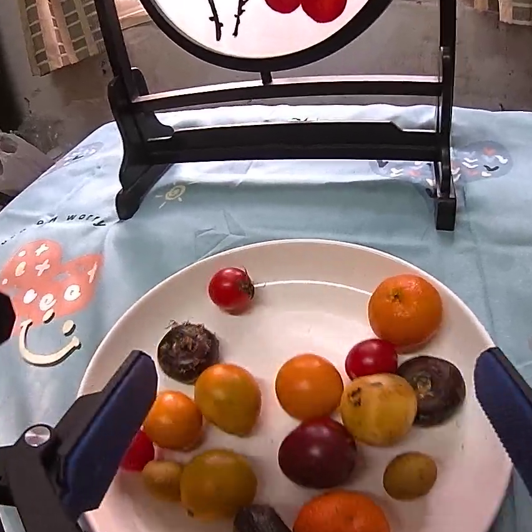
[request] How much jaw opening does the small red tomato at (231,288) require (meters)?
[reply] 0.033 meters.
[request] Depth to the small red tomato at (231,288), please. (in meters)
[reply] 0.259 meters.
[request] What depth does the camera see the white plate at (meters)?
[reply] 0.276 meters.
